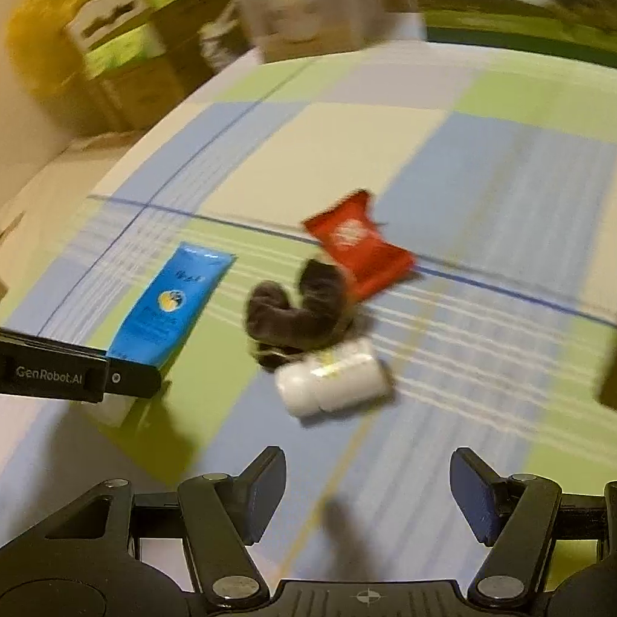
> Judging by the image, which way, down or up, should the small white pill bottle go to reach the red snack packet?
up
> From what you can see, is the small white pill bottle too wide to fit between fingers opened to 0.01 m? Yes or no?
yes
